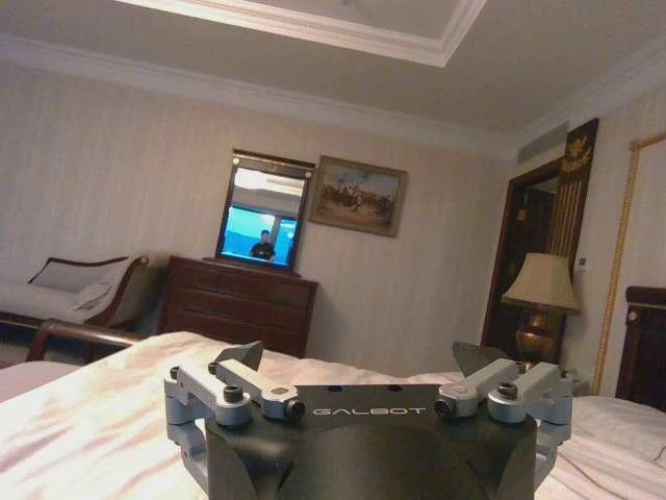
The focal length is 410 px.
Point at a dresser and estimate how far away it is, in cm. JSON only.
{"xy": [237, 304], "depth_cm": 310.3}
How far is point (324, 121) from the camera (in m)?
3.666
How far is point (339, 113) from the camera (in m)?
3.676
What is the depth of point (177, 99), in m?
3.602
